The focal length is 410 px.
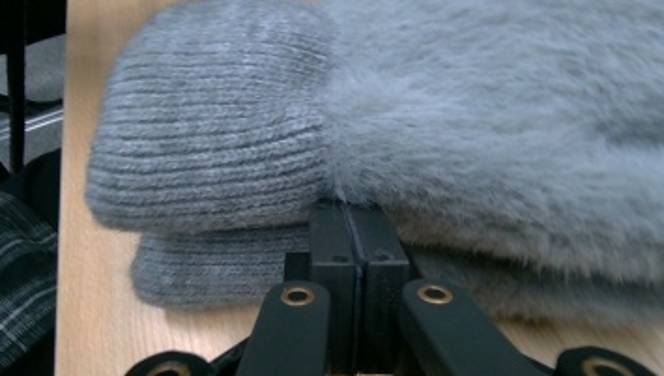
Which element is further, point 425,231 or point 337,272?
point 425,231

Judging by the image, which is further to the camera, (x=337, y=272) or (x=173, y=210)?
(x=173, y=210)

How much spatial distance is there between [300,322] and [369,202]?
4.4 centimetres

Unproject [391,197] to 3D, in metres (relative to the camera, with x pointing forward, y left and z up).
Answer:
(0.096, -0.014, -0.002)

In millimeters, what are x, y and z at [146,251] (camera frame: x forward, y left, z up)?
(112, 53, -18)

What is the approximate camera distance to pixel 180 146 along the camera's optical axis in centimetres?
10.4

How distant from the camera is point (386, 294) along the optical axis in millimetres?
75

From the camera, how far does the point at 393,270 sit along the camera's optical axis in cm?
7.5

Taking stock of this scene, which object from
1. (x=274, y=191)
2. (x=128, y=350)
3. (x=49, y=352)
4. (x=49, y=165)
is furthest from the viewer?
(x=49, y=165)

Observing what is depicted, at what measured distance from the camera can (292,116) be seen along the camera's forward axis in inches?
4.49

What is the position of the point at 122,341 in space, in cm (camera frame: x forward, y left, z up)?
(13.5, 7.3, -5.3)

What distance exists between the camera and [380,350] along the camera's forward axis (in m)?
0.08

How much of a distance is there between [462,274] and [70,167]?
0.18 metres

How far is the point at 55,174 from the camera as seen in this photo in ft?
0.98

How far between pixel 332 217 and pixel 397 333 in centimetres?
3.0

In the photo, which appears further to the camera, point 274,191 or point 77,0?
point 77,0

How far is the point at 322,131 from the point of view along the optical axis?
99 millimetres

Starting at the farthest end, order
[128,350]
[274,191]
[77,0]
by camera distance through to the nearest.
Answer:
[77,0], [128,350], [274,191]

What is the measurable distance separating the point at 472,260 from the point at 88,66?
0.23 metres

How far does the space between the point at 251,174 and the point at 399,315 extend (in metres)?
0.06

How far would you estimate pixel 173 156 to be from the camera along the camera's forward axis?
10.4cm

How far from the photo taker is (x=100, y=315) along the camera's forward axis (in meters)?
0.14

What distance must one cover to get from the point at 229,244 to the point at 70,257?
9.3 cm
